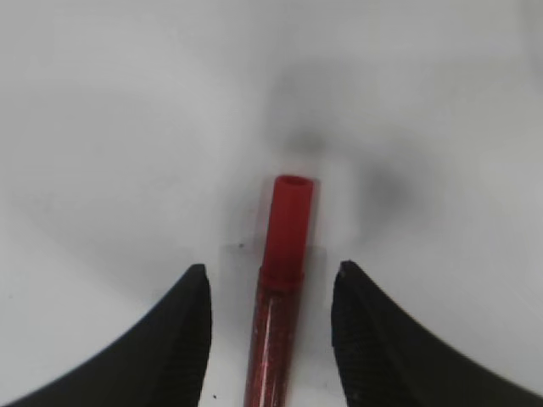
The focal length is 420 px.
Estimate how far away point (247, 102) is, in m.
0.124
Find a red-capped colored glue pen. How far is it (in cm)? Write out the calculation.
Pixel: (282, 271)
Edges: (257, 289), (299, 296)
Apparent size = √((299 - 257)² + (296 - 289)²) = 43 px
Physical size ≈ 1.3 cm
Distance = focal length · physical size / apparent size = 420 · 1.3 / 43 = 12.7 cm
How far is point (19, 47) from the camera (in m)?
0.124
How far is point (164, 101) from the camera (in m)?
0.125
